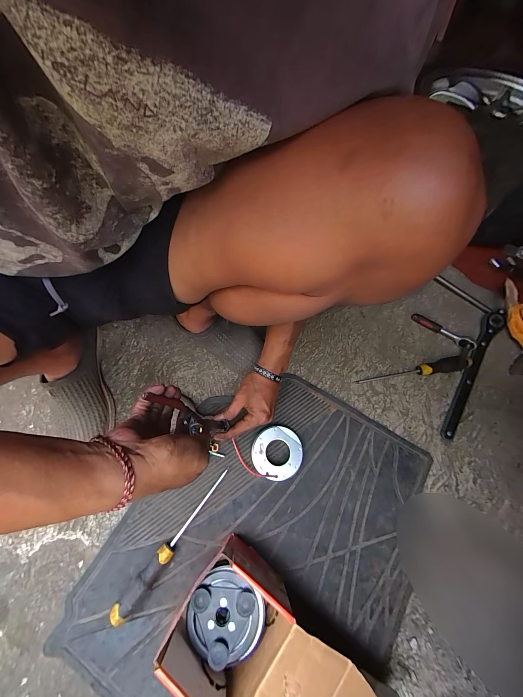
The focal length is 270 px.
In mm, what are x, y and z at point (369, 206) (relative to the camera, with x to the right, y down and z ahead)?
(60, -79, 151)

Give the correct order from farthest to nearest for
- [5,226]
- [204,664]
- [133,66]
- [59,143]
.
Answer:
[204,664]
[5,226]
[59,143]
[133,66]

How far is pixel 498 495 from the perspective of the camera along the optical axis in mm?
500

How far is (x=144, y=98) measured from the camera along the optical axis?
12.6 centimetres

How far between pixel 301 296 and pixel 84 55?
0.574 feet

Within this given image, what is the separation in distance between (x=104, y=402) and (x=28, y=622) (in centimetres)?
33.9

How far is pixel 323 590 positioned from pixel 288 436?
24.1cm

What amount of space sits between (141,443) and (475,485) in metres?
0.603

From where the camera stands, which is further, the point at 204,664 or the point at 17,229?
the point at 204,664

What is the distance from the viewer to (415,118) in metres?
0.145

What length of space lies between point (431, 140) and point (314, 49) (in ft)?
0.263

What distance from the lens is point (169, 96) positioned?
0.421ft

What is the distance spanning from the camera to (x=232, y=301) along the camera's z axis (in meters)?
0.286

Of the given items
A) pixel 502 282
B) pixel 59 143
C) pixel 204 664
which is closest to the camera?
pixel 59 143

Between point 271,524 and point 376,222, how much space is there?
0.498 meters

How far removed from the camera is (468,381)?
1.906 feet

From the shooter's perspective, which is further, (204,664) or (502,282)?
(502,282)

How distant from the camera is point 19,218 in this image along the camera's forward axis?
20.4cm

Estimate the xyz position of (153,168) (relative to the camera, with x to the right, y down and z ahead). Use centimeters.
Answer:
(-6.6, -11.0, 16.5)

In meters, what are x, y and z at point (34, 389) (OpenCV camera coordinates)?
(-0.450, 0.081, 0.540)

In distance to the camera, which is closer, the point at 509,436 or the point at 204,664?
the point at 204,664

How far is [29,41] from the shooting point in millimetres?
109

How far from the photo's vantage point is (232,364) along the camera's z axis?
536mm
